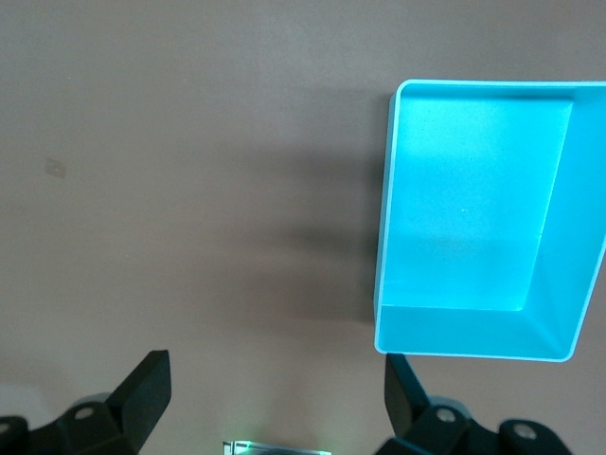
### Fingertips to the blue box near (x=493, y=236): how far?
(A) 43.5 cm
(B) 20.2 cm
A

